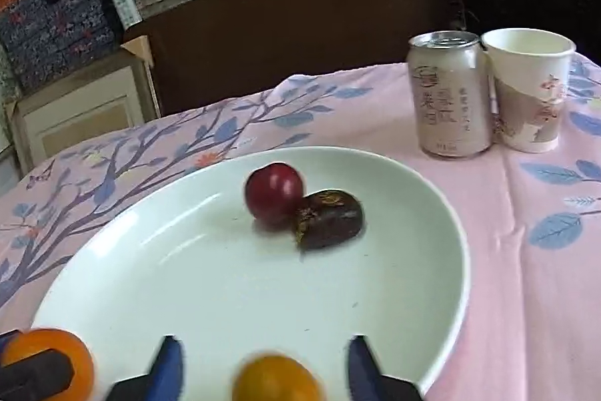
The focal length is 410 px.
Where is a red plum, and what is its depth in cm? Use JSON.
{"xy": [273, 193], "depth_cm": 26.3}
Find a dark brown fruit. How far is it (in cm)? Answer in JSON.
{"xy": [327, 220], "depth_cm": 23.9}
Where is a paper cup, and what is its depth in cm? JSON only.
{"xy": [527, 87], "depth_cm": 23.0}
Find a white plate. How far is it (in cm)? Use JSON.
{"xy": [144, 267], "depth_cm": 28.8}
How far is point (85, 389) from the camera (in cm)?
17.3
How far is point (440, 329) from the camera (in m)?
0.15
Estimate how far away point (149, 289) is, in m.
0.27
